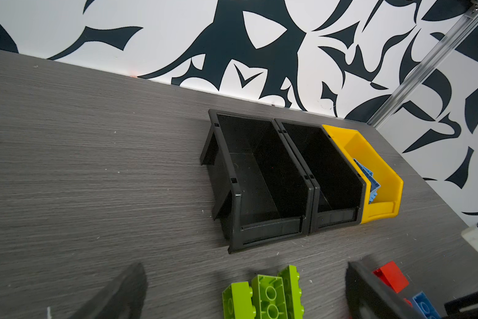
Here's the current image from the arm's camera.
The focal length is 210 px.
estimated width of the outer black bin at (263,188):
131mm.
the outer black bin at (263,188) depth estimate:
355mm.
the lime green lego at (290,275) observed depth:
237mm.
